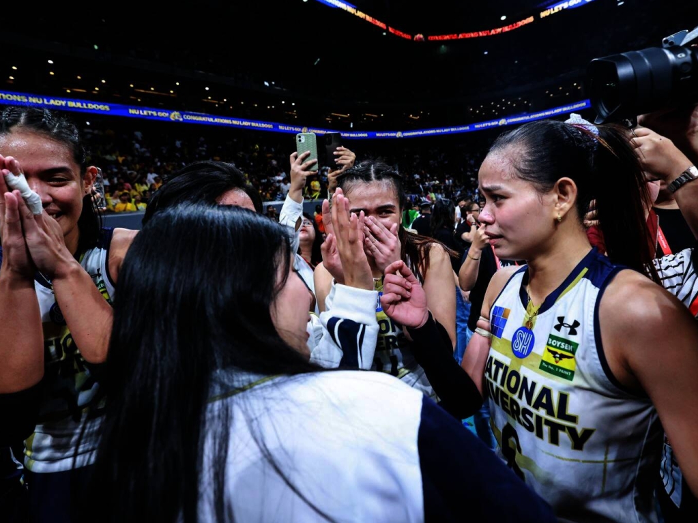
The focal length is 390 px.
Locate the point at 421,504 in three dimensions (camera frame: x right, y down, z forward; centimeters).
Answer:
(11, 38, 61)

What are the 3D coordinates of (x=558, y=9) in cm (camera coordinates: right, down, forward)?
(1225, -1480, 2335)

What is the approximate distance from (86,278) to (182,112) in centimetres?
1643

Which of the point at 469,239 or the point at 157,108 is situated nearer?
the point at 469,239

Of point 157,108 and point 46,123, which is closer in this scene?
point 46,123

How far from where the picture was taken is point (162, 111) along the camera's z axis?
14651 millimetres

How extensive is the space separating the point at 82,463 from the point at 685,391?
1.61 metres

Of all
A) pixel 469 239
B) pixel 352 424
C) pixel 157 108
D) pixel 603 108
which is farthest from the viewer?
pixel 157 108

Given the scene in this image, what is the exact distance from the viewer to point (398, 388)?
66 cm

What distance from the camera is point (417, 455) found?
0.60 metres

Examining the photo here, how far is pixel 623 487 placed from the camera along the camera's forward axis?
1.18 m

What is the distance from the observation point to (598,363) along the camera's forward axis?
1106mm

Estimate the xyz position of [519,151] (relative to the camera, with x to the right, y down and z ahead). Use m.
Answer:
(0.59, -0.38, 1.37)

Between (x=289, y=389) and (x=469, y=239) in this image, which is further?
(x=469, y=239)

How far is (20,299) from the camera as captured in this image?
1048mm

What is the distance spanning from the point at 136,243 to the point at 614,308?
48.2 inches

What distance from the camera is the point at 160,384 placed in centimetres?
62

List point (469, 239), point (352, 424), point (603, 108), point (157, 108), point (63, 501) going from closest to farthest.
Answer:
point (352, 424) → point (603, 108) → point (63, 501) → point (469, 239) → point (157, 108)

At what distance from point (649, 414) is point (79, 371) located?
6.02 ft

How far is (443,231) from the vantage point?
5607mm

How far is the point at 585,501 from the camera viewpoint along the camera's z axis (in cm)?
117

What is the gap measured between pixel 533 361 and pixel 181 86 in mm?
18879

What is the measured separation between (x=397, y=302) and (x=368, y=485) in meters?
0.89
